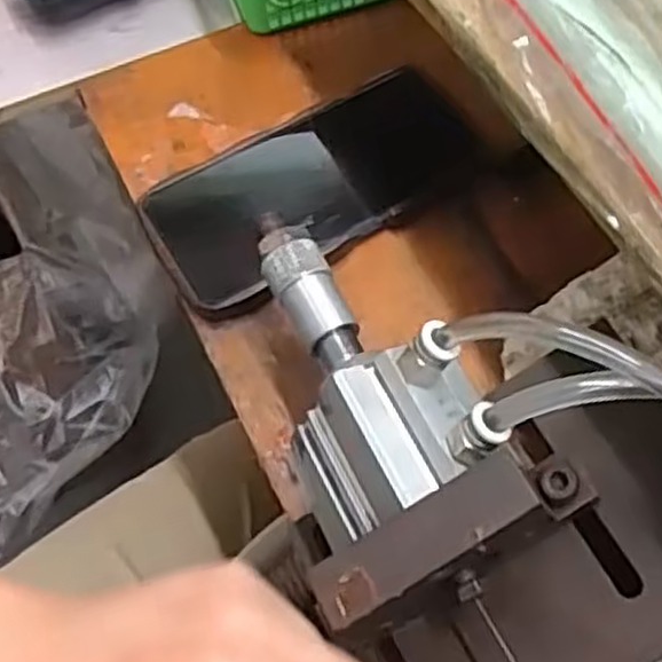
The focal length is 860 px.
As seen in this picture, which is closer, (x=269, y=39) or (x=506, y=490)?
(x=506, y=490)

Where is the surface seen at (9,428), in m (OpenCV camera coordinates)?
(-0.256, 0.077, 0.731)

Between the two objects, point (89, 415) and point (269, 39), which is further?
point (89, 415)

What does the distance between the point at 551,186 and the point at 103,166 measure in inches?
19.71

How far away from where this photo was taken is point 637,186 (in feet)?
0.841

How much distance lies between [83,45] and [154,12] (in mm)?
46

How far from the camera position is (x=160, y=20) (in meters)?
0.504

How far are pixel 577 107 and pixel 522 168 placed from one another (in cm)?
14.7

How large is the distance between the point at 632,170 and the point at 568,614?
15.4 cm

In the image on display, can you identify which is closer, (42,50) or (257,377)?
(257,377)

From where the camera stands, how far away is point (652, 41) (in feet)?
0.928

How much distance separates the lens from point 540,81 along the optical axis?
281mm

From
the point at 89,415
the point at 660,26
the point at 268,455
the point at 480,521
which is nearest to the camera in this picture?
the point at 480,521

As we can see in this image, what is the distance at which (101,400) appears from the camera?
710 millimetres

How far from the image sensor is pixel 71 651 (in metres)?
0.219

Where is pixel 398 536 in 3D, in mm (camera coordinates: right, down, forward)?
(20, 60, 257)

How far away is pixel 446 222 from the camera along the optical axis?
42.4cm

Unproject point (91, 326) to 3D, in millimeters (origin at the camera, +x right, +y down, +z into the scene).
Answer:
(-209, -5, 784)

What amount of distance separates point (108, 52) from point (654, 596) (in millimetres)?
389

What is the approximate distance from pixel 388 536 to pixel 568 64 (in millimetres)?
162

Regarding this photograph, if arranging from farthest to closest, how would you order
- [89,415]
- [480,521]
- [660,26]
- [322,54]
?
[89,415] > [322,54] > [660,26] > [480,521]

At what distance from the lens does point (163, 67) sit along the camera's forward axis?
1.583 feet

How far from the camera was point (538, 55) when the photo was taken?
0.284 meters
